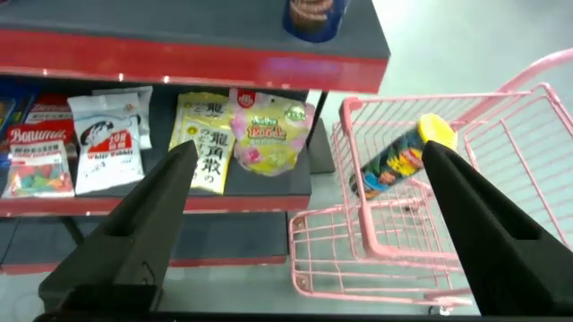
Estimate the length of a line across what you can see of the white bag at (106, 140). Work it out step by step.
True size ≈ 21.3 cm
Edge pixels: (103, 96), (110, 187)
Size in the image = sqrt((110 - 103)^2 + (187 - 96)^2) = 91 px
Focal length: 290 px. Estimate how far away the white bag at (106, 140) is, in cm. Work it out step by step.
Depth = focal length * true size / size in the image = 290 * 21.3 / 91 = 67.9 cm
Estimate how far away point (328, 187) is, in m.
1.284
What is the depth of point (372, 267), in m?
1.122
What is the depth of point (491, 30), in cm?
224.2
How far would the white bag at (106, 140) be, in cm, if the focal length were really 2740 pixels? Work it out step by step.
Depth = focal length * true size / size in the image = 2740 * 21.3 / 91 = 641.3 cm
